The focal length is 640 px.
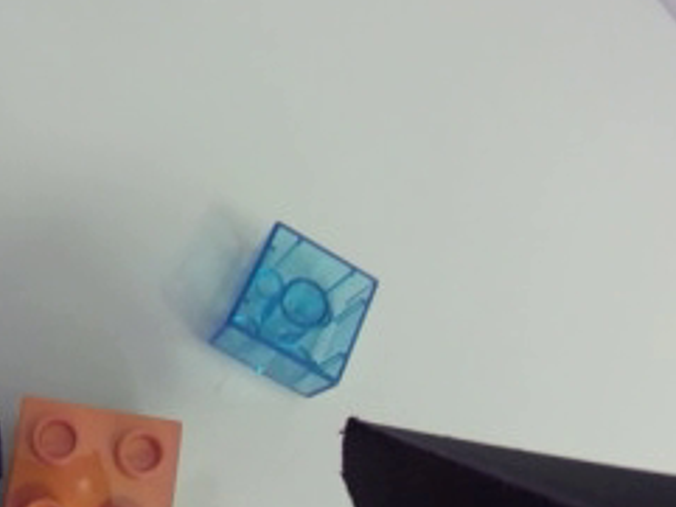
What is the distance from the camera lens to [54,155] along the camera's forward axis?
0.545 feet

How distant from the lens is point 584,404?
0.21 metres

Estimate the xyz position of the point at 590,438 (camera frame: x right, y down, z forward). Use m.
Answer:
(0.093, 0.064, 0.211)

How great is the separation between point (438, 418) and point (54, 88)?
152 millimetres

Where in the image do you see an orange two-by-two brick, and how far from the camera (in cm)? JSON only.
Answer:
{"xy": [91, 485], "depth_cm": 10.3}

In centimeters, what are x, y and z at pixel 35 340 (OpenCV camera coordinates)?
(-7.5, 2.2, 14.5)

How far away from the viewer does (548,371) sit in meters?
0.21

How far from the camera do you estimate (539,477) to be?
0.243ft

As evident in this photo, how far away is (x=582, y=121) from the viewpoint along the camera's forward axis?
279 mm

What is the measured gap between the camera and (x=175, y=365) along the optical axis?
15.8 cm

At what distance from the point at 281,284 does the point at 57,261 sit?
59 millimetres

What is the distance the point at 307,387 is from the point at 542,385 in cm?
9.3

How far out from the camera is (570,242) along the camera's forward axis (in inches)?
9.51

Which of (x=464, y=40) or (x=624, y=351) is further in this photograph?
(x=464, y=40)

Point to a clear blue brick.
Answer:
(298, 309)

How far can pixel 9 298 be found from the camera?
5.74 inches

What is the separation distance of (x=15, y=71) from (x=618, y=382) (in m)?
0.24

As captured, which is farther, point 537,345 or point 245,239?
point 537,345

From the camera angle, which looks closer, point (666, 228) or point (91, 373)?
point (91, 373)
